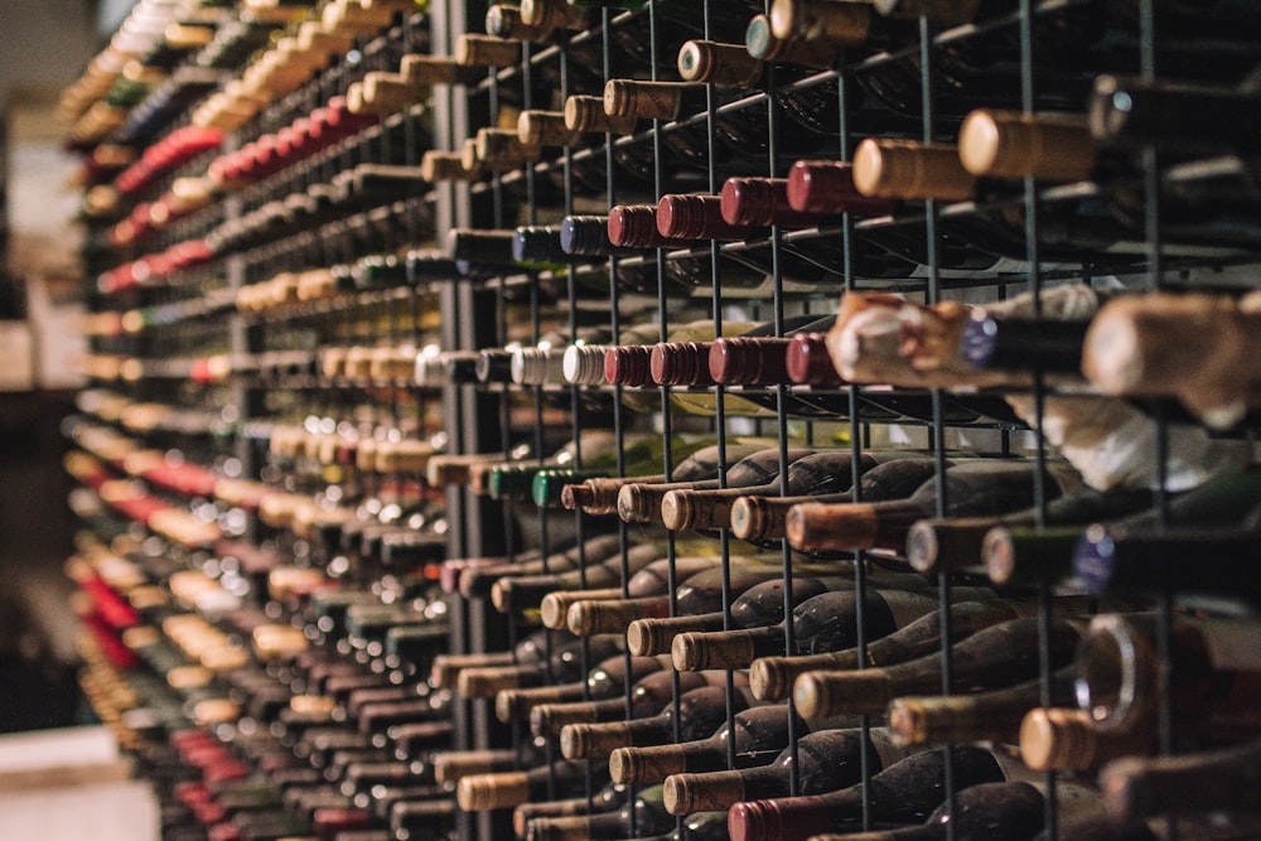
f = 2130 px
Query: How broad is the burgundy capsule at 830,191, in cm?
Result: 2.7
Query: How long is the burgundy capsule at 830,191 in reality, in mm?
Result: 56
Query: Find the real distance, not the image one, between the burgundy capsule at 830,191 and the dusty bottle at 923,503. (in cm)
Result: 17.2
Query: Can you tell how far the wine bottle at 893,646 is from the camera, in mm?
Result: 1215
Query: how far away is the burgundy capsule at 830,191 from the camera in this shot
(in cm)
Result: 108.6
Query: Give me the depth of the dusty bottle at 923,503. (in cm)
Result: 111.9
